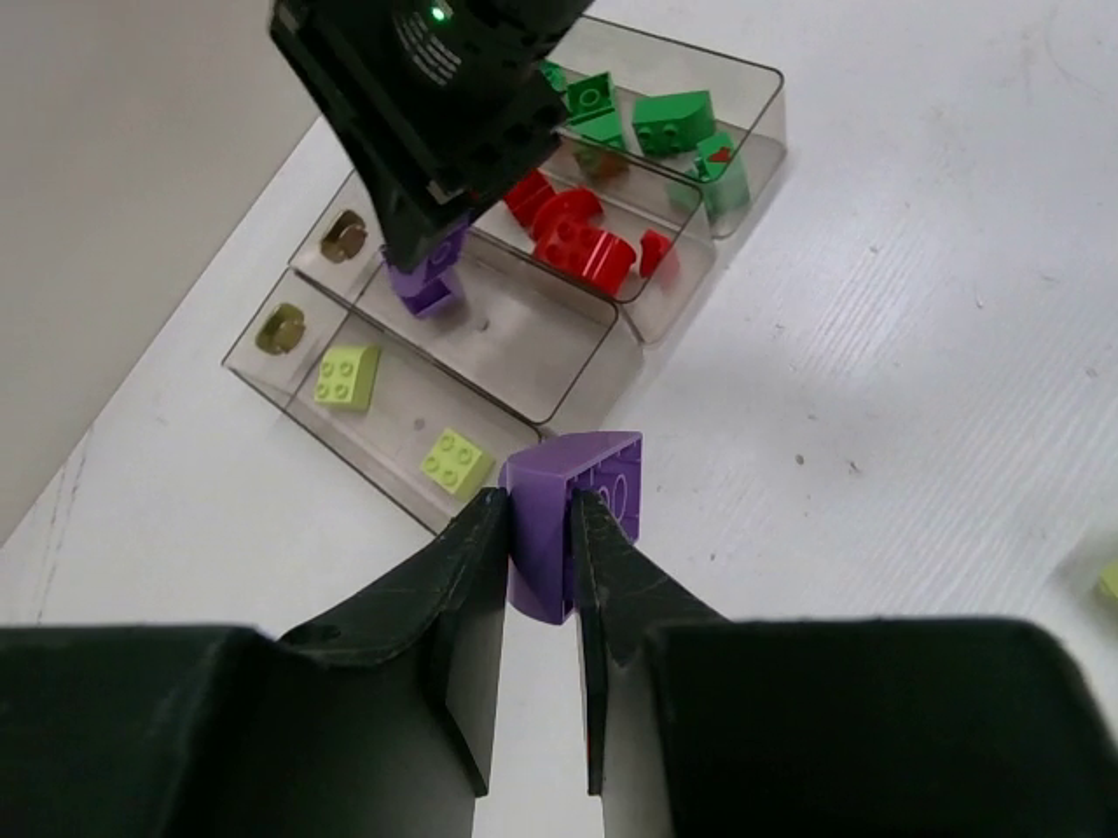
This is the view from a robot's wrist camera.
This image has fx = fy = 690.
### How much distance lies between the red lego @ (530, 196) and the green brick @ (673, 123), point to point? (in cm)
The distance is about 10.1 cm.

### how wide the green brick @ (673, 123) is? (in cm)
My estimate is 4.9 cm.

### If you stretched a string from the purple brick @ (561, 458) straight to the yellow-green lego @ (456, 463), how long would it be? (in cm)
The distance is about 27.3 cm.

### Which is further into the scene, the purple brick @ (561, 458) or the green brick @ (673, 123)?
Farther: the green brick

